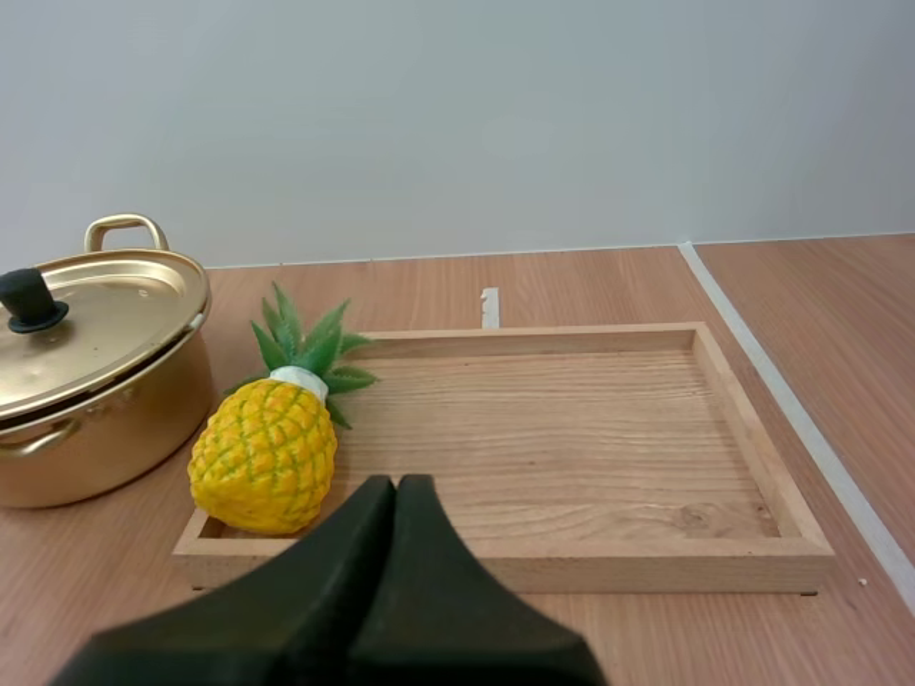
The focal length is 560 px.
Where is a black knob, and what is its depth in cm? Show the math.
Location: (26, 299)
Edges: (22, 269), (42, 328)
Size in pixels = sqrt((42 - 22)^2 + (328 - 269)^2) = 62 px
True size: about 3.1 cm
Distance from the camera = focal length * true size / size in pixels = 560 * 3.1 / 62 = 28.0 cm
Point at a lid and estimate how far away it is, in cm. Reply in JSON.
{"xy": [116, 307], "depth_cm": 30.2}
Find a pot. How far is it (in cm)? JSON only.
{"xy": [106, 385], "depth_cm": 24.9}
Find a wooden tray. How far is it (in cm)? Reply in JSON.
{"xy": [602, 458], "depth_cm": 27.3}
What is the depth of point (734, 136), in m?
0.410
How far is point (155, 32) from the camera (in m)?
0.380
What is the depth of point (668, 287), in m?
0.412
